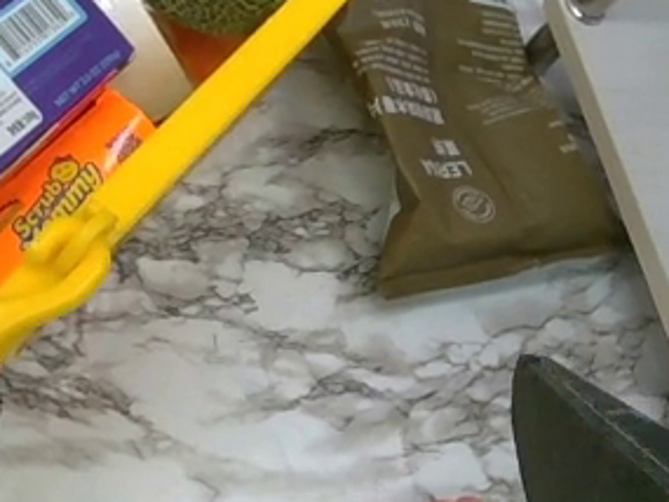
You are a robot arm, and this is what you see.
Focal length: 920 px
distance from camera to the spot at pixel (x=332, y=64), in meters?

0.598 m

How far is the spot at pixel (x=151, y=181) away from the spot at pixel (x=379, y=336), in meters?

0.295 m

Looking at this photo, what's the depth of the spot at pixel (x=196, y=137), in meters?

0.267 m

what is distance of the spot at pixel (x=433, y=228) to the camera
Measure in meters.

0.505 m

